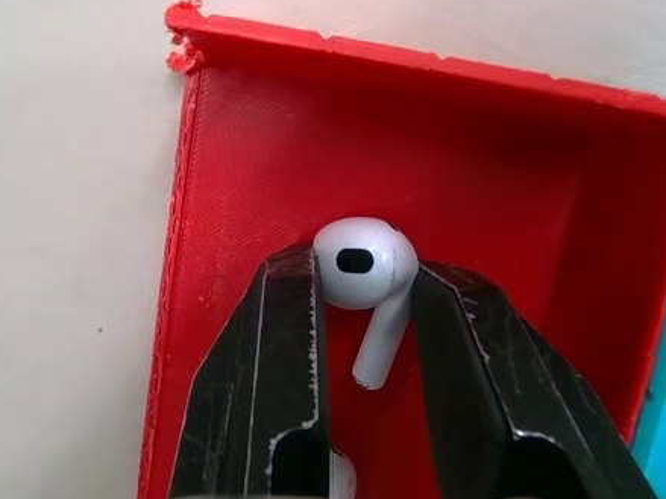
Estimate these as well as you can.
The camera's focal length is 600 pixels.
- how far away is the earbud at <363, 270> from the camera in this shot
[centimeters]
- Around 9.0 centimeters.
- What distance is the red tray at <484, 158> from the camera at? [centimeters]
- Around 10.5 centimeters.
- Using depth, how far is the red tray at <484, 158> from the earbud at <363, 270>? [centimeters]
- approx 3.3 centimeters
